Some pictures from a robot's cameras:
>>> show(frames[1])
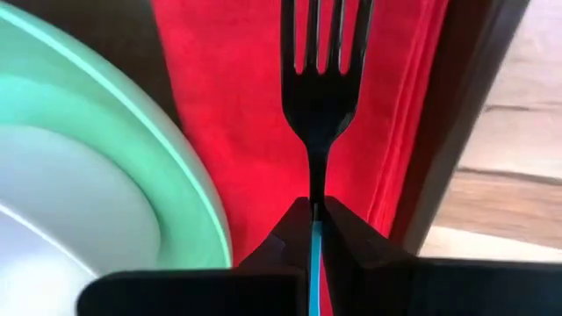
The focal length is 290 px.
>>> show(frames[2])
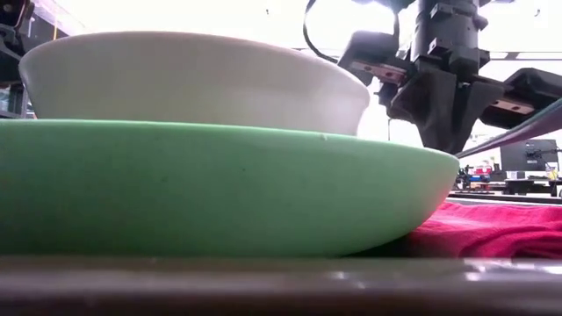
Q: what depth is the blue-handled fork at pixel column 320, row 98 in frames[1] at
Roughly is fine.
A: 9 centimetres
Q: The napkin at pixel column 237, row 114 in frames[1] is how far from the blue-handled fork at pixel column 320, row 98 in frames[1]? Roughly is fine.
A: 6 centimetres
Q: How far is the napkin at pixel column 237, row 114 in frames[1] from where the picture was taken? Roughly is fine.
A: 15 centimetres
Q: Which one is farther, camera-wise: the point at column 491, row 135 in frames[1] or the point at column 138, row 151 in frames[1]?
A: The point at column 138, row 151 in frames[1]
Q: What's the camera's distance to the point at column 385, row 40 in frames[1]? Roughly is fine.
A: 10 centimetres
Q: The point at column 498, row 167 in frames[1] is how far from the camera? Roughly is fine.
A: 14 centimetres
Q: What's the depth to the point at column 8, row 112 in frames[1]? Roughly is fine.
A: 19 centimetres
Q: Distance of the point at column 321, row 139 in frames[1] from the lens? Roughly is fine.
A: 10 centimetres
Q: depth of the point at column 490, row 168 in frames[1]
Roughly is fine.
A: 14 centimetres
